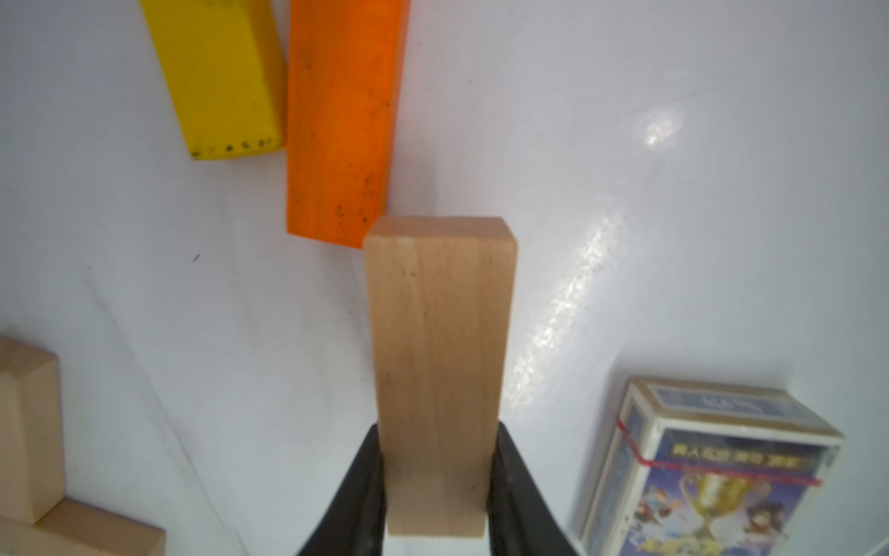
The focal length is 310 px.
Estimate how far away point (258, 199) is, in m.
0.111
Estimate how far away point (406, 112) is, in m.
0.097
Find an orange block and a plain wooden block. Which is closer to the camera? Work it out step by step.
Orange block: pixel (347, 35), depth ≈ 8.1 cm
Plain wooden block: pixel (440, 265), depth ≈ 5.8 cm
Compare the depths: 5.8 < 8.1
Answer: plain wooden block
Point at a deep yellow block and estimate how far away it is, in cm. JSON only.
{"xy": [217, 47], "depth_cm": 8.4}
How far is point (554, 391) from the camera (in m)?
0.125
